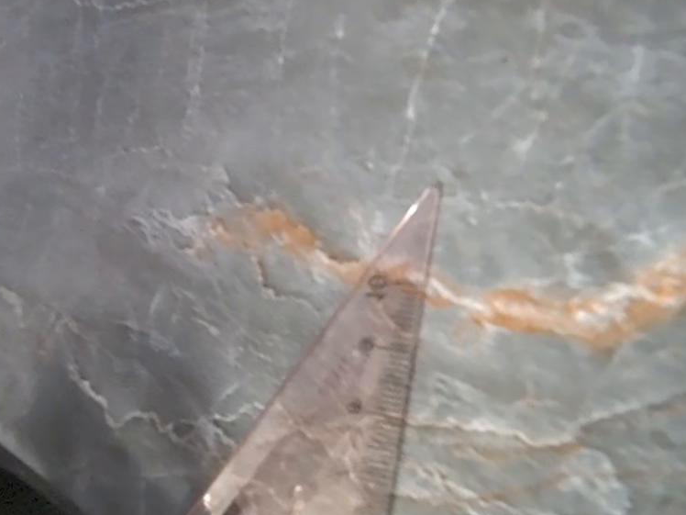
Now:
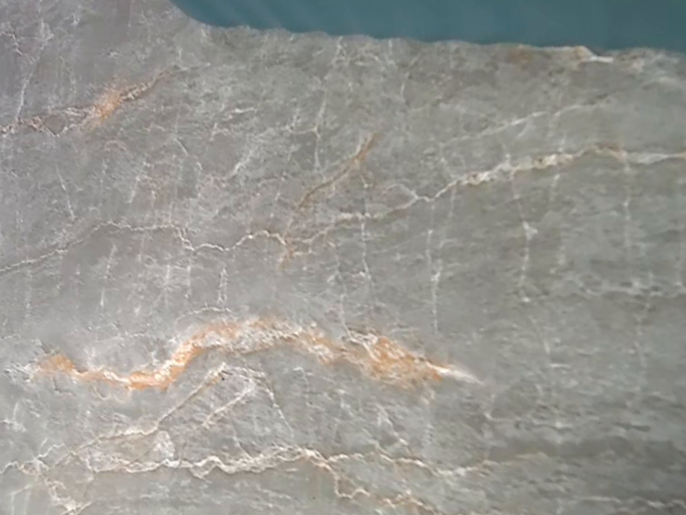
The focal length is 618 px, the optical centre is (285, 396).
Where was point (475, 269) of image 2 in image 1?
out of view
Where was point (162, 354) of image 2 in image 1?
[604, 268]
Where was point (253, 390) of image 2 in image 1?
out of view
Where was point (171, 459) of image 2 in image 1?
out of view
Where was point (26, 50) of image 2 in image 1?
out of view
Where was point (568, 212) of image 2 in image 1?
out of view
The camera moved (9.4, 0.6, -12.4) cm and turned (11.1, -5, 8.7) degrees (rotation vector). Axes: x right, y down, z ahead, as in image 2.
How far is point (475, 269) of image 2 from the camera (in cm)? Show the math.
Same point in image 1: out of view, so can't triangulate
Depth ≈ 15.8 cm
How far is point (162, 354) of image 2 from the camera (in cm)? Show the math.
Same point in image 1: (604, 268)
Lens distortion: small, but non-square pixels can throw off triangulation
Depth ≈ 21.1 cm
